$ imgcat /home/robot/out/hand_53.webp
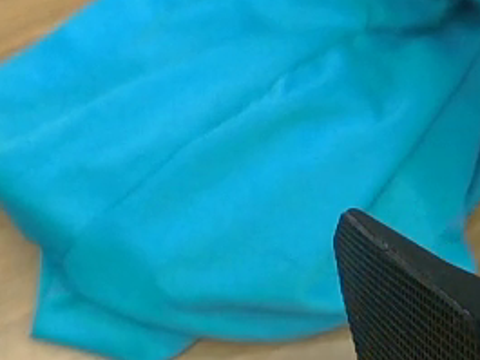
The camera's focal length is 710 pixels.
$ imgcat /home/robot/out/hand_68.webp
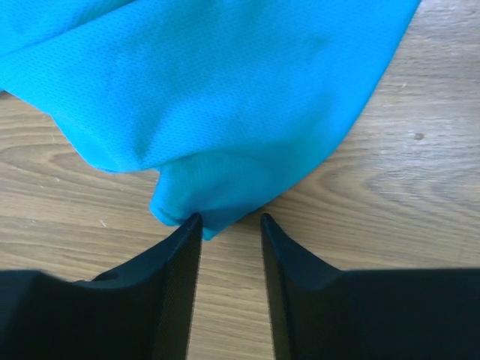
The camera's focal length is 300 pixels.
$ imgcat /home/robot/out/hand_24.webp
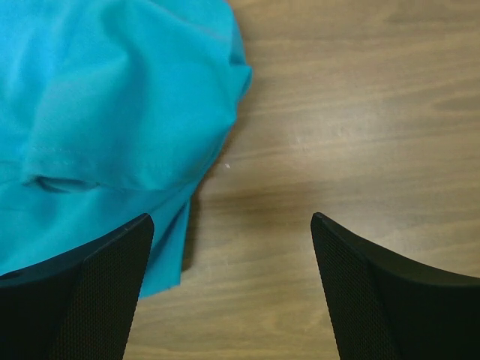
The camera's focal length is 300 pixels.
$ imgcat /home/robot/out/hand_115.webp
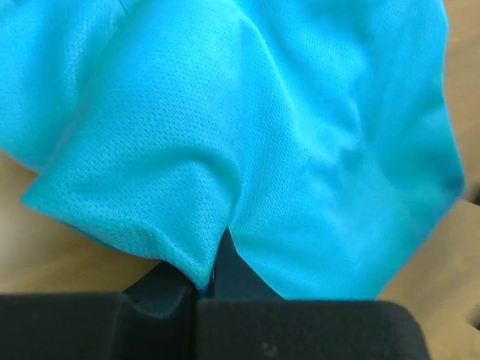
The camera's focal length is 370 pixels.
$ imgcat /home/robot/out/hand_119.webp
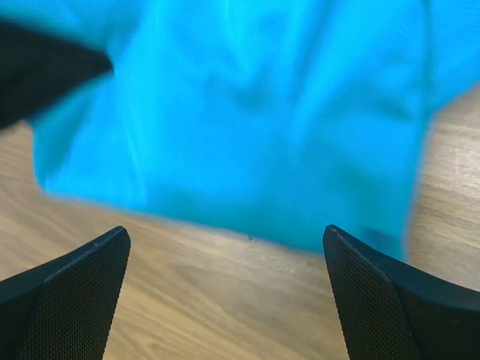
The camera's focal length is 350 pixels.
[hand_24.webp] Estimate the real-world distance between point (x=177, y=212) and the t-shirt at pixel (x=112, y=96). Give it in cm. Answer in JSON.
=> {"value_cm": 8.0}
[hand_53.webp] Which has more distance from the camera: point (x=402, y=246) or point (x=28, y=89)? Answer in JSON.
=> {"value": "point (x=28, y=89)"}
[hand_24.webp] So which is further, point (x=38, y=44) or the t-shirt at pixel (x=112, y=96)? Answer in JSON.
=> {"value": "point (x=38, y=44)"}
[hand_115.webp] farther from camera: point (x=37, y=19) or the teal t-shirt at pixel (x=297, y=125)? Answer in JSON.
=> {"value": "teal t-shirt at pixel (x=297, y=125)"}
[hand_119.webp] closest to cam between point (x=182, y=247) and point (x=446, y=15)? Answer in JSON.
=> {"value": "point (x=446, y=15)"}
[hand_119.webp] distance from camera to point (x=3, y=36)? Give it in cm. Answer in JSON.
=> {"value_cm": 17.3}
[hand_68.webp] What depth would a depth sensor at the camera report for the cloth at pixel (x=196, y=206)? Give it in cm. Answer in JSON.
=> {"value_cm": 13.7}
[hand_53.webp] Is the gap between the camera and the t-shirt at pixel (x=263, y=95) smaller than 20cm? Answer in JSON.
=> {"value": false}
